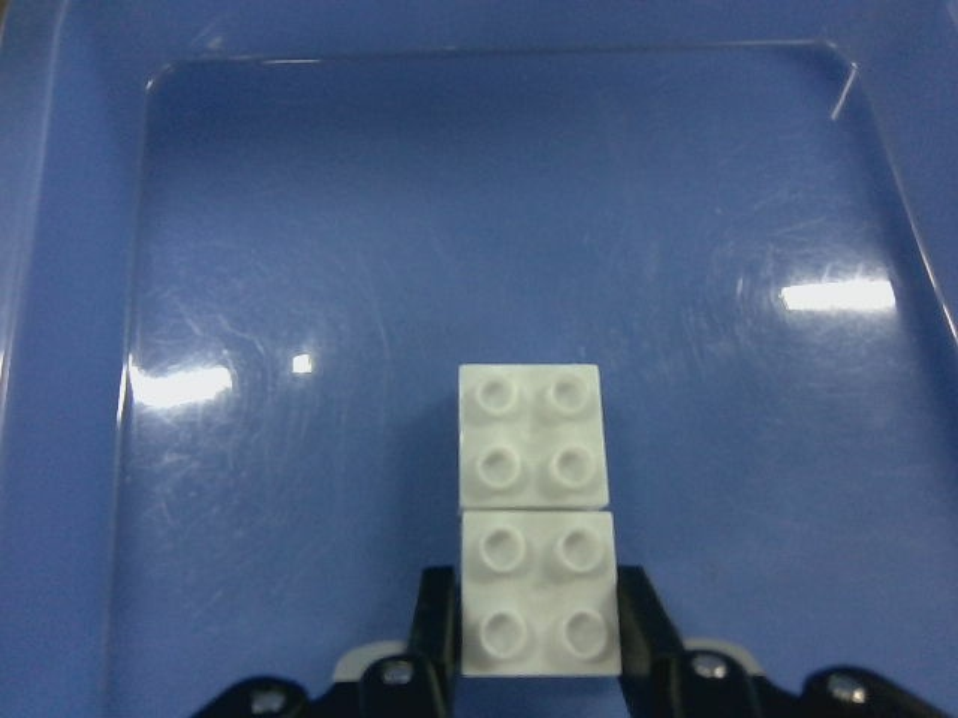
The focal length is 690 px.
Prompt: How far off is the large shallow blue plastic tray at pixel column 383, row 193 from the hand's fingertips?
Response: Around 11.7 centimeters

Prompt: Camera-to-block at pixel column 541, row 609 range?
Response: Around 14.0 centimeters

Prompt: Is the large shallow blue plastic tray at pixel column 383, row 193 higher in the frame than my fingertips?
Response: Yes

